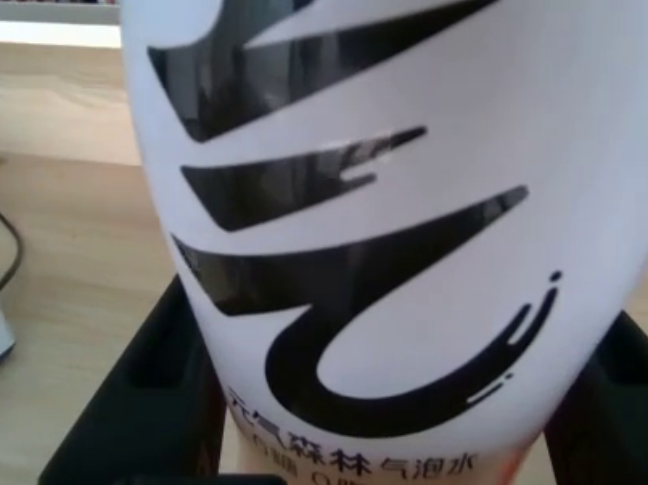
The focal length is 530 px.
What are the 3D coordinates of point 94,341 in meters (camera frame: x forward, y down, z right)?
(0.355, 0.067, -0.154)

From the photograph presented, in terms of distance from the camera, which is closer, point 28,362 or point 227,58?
point 227,58

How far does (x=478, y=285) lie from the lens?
0.196 ft

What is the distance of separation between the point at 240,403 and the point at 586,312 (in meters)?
0.052

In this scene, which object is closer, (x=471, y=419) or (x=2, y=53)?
(x=471, y=419)

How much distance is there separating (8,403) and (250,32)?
33.5cm

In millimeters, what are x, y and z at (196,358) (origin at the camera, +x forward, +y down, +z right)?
(85, 19, -20)

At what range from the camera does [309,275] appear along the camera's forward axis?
0.061 metres

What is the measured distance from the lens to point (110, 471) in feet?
0.217

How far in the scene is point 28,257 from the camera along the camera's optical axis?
44.7 cm

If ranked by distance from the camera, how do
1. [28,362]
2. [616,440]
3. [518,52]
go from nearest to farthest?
[518,52]
[616,440]
[28,362]

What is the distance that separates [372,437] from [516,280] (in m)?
0.031

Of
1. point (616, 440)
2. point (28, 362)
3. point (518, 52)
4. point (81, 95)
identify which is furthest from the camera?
point (81, 95)

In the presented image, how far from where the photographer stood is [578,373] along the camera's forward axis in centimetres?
7.9

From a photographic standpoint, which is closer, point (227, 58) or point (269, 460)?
point (227, 58)

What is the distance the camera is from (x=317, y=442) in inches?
2.99

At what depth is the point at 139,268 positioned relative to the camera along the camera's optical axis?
42.9cm

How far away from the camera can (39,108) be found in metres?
0.600

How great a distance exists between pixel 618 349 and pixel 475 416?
0.033 m

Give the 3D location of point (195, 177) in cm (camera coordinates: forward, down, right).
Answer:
(6.2, -0.8, -1.5)

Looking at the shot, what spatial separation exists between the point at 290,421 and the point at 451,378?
0.081ft

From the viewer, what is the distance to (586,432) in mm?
78

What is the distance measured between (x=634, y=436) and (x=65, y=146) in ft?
2.179
